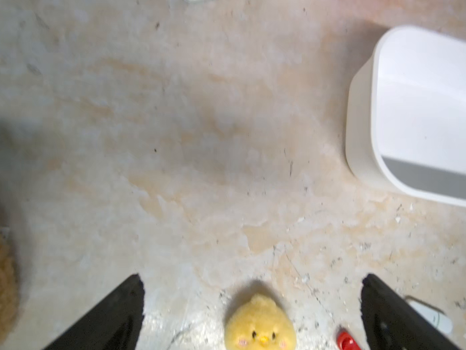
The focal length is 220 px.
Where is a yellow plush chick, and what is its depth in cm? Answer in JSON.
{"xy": [259, 331], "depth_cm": 19.0}
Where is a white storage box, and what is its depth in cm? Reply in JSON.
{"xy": [461, 129], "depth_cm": 29.2}
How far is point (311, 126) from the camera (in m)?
0.261
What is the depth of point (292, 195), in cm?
24.3
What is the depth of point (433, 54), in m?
0.255
